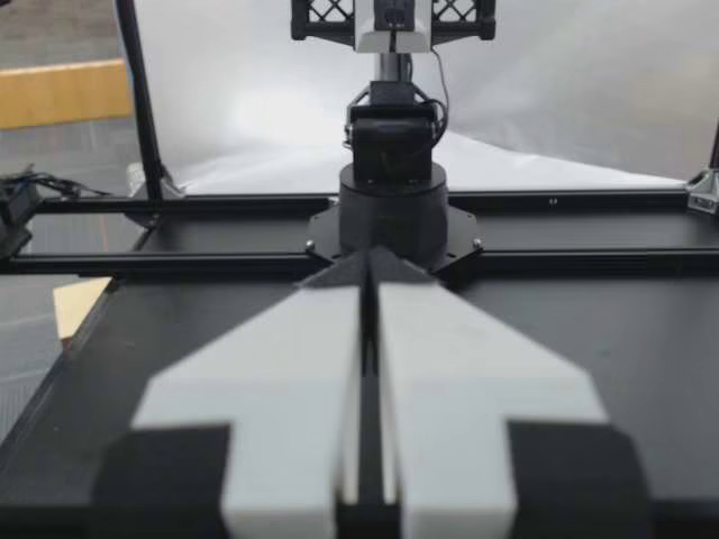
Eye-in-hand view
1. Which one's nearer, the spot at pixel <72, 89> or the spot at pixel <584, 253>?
the spot at pixel <584, 253>
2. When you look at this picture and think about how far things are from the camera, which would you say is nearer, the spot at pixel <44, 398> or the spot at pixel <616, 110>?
the spot at pixel <44, 398>
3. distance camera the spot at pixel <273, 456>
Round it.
6cm
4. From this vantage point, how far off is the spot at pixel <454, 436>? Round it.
6cm
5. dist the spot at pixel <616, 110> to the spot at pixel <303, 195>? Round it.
48cm
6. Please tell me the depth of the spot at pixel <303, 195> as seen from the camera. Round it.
98cm
